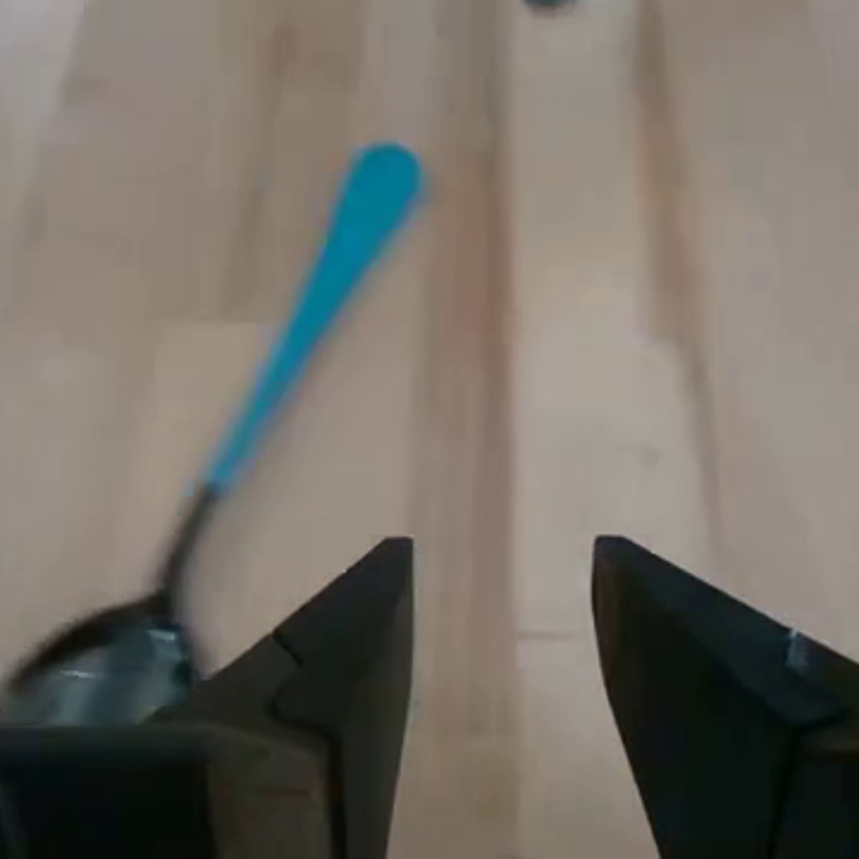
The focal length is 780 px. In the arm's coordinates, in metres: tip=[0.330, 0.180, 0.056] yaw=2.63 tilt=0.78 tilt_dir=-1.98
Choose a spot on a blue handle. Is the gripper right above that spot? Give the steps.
Blue handle: at (382, 182)
Spot straight below the gripper: (503, 637)
Offset right in the image ≈ -0.029 m
Offset up in the image ≈ 0.123 m
Image right, in the arm's axes = (cos(yaw), sin(yaw)) = (cos(2.63), sin(2.63)) = (-0.872, 0.490)
Image up, in the arm's axes = (-sin(yaw), cos(yaw)) = (-0.490, -0.872)
Move = offset right · image right + offset up · image up = -0.029 · (-0.872, 0.490) + 0.123 · (-0.490, -0.872) = (-0.035, -0.121) m
Goal = tip + move = (0.330, 0.180) + (-0.035, -0.121) = (0.295, 0.059) m
Length of the move = √((-0.035)² + (-0.121)²) = 0.126 m
Lined up (within 0.02 m)? 0.126 ≥ 0.02, so no
